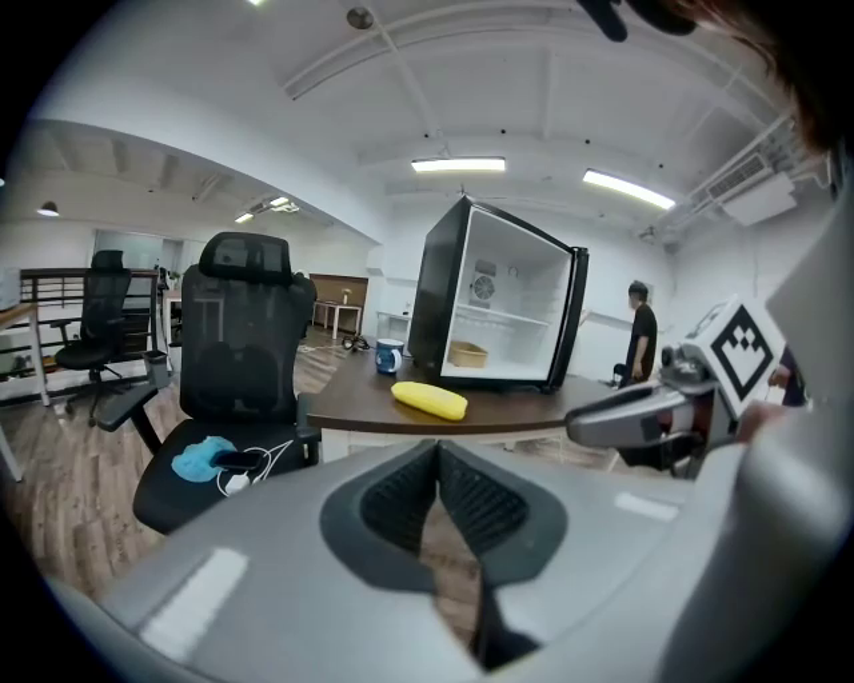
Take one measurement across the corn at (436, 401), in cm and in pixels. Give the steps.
True span ≈ 16.3 cm
Endpoints: (391, 386), (466, 411)
Span in pixels = √((466 − 391)² + (411 − 386)²) = 79 px
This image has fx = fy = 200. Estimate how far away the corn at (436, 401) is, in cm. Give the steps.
Distance from the camera = focal length × true span / span in pixels = 200 × 16.3 / 79 = 41.3 cm
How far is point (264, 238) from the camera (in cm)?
55.1
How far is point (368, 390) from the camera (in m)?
0.440
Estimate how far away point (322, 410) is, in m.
0.321
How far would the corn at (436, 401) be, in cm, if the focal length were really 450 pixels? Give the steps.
Distance from the camera = focal length × true span / span in pixels = 450 × 16.3 / 79 = 92.8 cm
